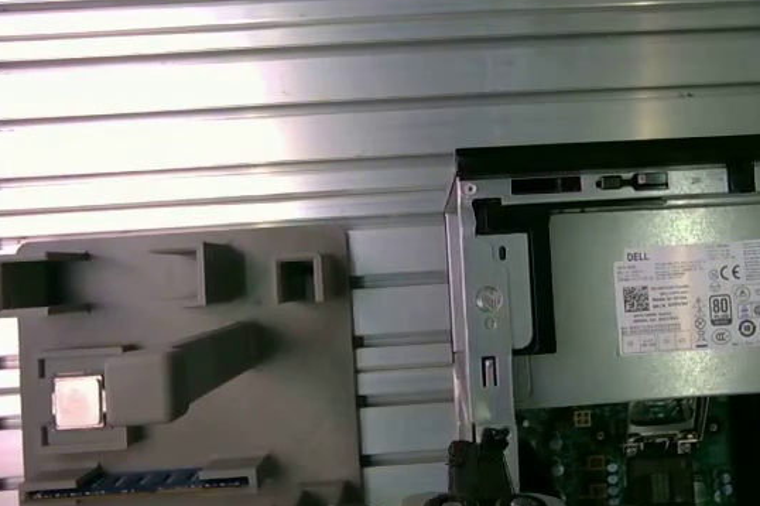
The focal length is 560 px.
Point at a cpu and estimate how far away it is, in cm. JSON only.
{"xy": [81, 400], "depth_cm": 35.2}
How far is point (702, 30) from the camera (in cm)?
38.8
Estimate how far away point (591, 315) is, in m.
0.221
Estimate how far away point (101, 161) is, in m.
0.379
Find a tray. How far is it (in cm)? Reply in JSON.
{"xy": [205, 424], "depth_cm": 36.7}
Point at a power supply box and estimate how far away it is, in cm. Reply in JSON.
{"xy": [684, 303], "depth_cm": 22.2}
